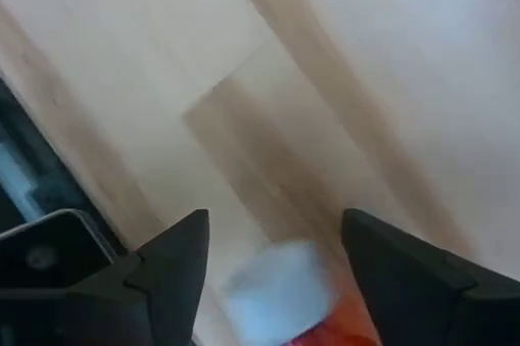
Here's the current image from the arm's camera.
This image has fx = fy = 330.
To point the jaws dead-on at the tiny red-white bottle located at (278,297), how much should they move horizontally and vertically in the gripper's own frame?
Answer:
Move 0.001 m to the right and 0.031 m down to align with the tiny red-white bottle located at (278,297).
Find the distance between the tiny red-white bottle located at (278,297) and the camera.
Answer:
0.118 m or so.
